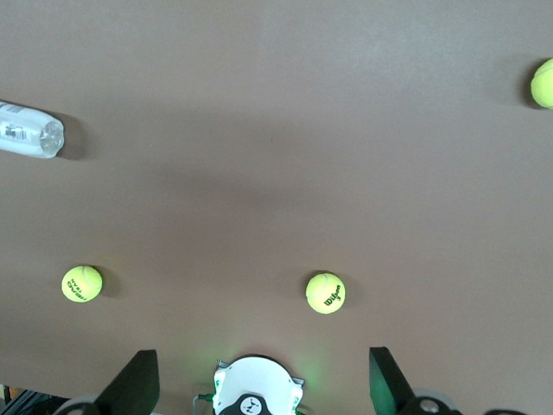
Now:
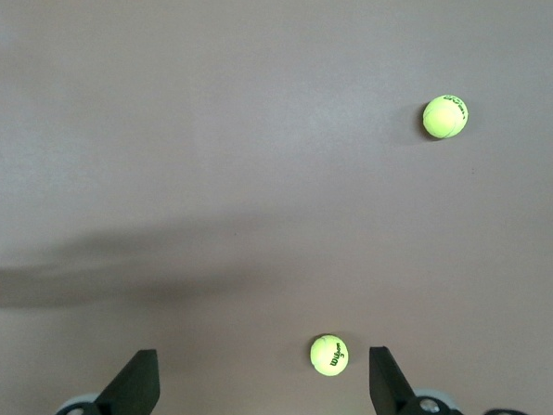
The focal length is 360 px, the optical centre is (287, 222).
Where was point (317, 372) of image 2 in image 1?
[308, 305]
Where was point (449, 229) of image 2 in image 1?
[501, 213]
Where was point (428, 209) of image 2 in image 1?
[488, 183]
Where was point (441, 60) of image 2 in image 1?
out of view
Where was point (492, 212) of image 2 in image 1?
out of view
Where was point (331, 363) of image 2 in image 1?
[325, 302]
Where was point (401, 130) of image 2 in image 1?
[500, 82]
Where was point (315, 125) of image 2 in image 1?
[403, 43]
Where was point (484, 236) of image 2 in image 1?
[535, 232]
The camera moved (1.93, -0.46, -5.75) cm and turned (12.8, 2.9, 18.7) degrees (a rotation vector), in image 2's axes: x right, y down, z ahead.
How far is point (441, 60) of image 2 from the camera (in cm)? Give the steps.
In image 1: out of view, so can't triangulate
Estimated depth ≈ 59.2 cm
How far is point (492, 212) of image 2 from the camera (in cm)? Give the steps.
In image 1: out of view, so can't triangulate
Estimated depth ≈ 64.1 cm
